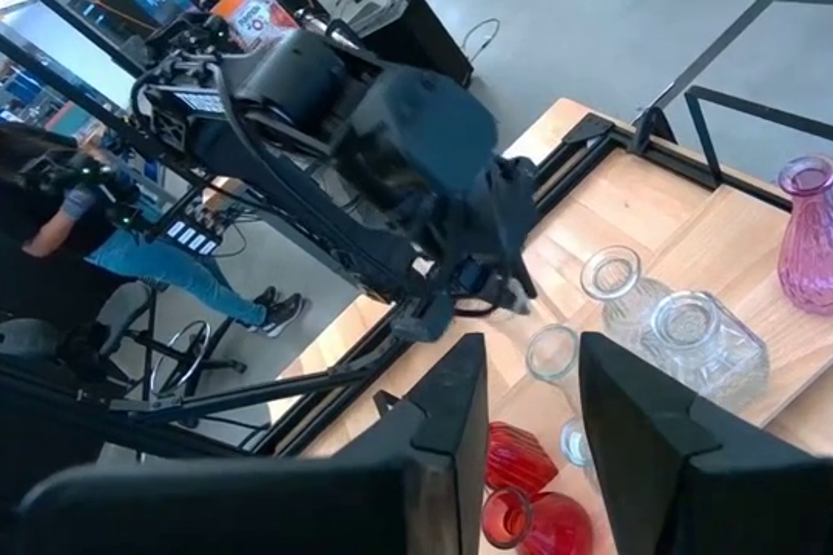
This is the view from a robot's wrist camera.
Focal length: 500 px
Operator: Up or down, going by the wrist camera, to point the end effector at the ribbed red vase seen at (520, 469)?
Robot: Down
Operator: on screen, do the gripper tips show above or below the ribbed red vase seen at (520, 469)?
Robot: Above
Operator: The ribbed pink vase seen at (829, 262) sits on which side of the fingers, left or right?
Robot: Right
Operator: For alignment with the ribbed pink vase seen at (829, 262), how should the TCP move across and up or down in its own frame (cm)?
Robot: Right: 25.5 centimeters, down: 6.7 centimeters
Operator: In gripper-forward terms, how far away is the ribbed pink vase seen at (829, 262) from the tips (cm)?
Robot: Approx. 26.0 centimeters
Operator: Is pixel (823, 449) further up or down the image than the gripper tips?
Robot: Down
